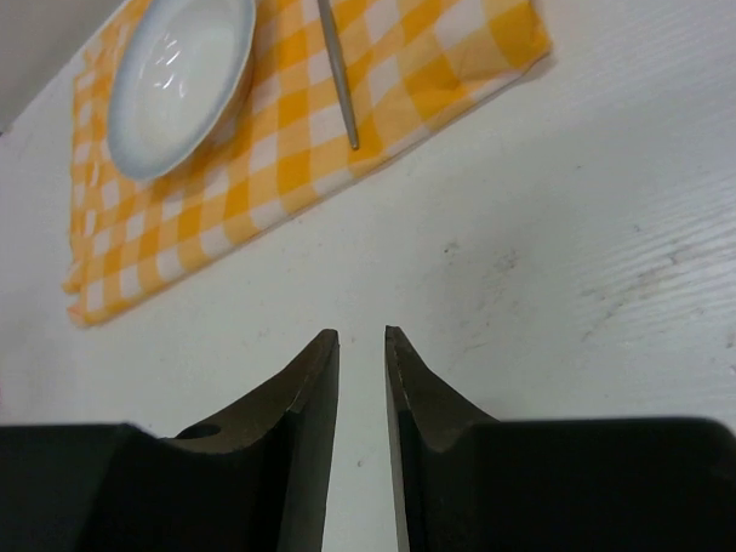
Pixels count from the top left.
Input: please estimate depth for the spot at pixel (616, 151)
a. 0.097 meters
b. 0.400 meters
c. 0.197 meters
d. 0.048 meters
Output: c
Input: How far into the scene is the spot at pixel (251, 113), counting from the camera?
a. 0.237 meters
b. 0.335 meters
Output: b
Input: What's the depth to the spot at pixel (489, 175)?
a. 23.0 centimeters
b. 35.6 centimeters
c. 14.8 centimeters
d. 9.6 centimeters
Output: a
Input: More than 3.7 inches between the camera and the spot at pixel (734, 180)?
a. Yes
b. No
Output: a
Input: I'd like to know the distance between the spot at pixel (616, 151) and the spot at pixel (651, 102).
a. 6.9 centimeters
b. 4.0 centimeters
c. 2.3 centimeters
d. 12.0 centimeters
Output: c
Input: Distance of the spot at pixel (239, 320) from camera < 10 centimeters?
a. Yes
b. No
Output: b
